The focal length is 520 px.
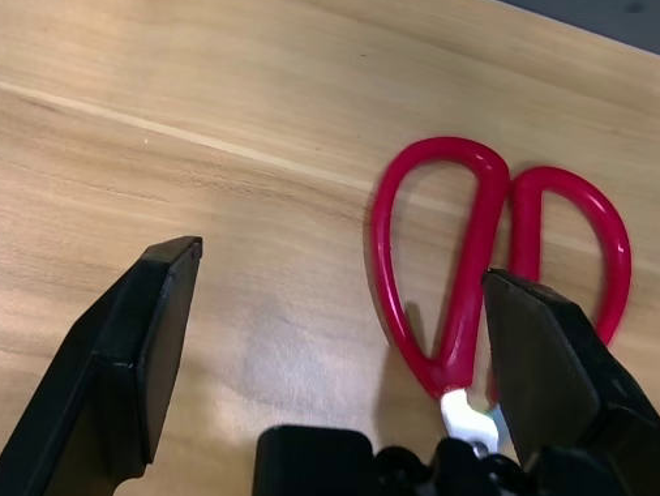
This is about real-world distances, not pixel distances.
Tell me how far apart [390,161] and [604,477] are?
11.4 centimetres

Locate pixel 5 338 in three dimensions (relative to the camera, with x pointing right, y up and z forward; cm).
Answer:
(-8.5, -2.4, 13.0)

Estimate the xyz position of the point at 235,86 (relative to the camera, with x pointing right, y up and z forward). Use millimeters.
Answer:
(-31, 52, 164)

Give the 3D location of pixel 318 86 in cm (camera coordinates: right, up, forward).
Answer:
(-0.4, 5.3, 16.9)

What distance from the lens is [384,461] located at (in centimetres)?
6.4

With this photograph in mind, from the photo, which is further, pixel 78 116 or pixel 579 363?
pixel 78 116

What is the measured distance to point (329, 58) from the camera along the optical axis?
173mm

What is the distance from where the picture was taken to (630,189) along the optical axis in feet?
0.563

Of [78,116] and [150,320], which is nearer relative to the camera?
[150,320]

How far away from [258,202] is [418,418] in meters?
0.075

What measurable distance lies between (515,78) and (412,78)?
1.48 inches

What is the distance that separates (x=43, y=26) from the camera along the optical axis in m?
0.161

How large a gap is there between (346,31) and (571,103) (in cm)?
8.3

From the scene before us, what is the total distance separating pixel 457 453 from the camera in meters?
0.065

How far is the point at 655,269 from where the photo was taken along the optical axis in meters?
0.163

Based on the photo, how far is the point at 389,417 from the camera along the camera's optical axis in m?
0.137

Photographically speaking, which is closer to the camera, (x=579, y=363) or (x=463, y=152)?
(x=579, y=363)

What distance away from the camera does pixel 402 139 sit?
166 millimetres

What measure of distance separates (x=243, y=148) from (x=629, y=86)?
140 mm

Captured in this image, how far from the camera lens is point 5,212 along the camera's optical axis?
14.1 cm

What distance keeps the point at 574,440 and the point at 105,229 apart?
12.5 cm
